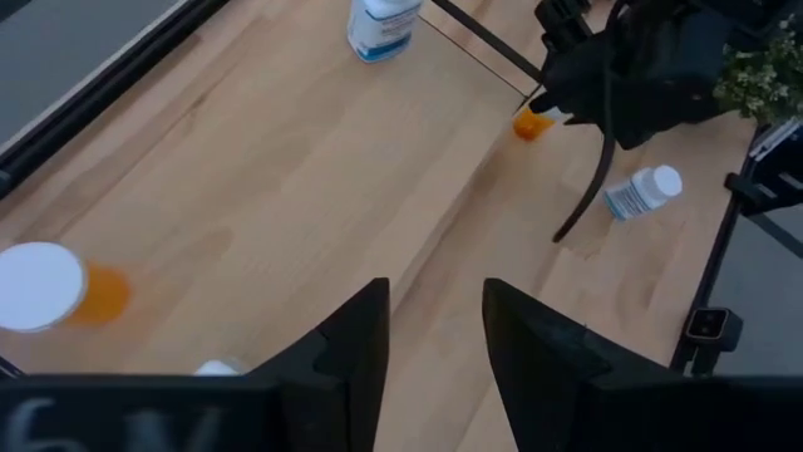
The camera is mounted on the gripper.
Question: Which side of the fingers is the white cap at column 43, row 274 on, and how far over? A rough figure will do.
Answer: Taken left-right from the claw, the white cap at column 43, row 274 is located 20 cm left.

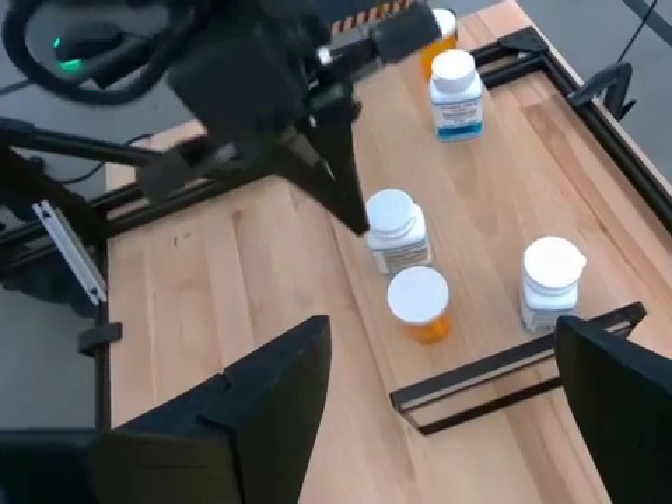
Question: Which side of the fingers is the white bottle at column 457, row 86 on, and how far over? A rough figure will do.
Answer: Taken left-right from the claw, the white bottle at column 457, row 86 is located 4 cm right.

